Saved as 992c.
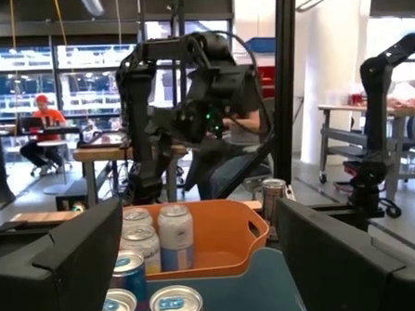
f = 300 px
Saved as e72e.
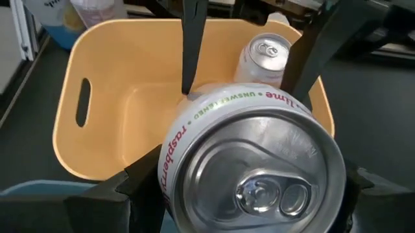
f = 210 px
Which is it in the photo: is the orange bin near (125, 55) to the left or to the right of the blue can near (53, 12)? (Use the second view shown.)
right
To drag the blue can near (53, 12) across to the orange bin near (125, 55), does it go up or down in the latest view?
down
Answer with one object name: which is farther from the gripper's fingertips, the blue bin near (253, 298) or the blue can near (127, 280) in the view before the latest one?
the blue bin
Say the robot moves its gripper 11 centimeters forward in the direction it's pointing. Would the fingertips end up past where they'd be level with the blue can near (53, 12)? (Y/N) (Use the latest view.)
N
